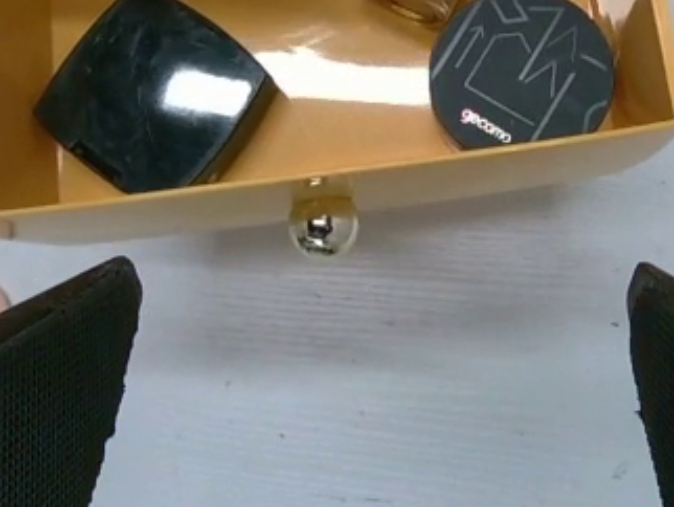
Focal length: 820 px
Query: After rotating the image 360 degrees, does the round black compact at (522, 68) appear to the left of the square black compact at (155, 84)?
Result: No.
Query: Does nudging the square black compact at (155, 84) toward the left edge of the picture mean closing in on the round black compact at (522, 68) sideways?
Result: No.
